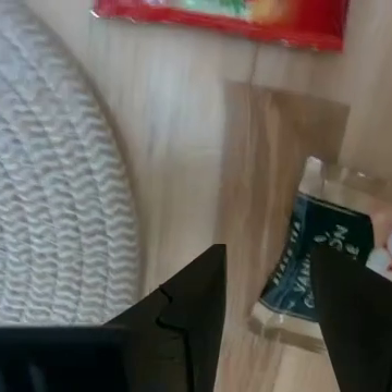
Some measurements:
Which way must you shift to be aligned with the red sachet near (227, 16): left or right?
left
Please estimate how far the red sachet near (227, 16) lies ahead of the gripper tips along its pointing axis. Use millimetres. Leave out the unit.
18
